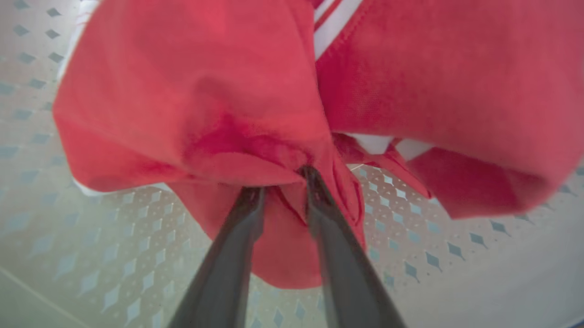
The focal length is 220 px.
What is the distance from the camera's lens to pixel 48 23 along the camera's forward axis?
3.92 inches

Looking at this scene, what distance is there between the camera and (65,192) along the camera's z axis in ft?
0.329

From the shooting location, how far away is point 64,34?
108mm

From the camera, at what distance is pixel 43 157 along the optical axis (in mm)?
96
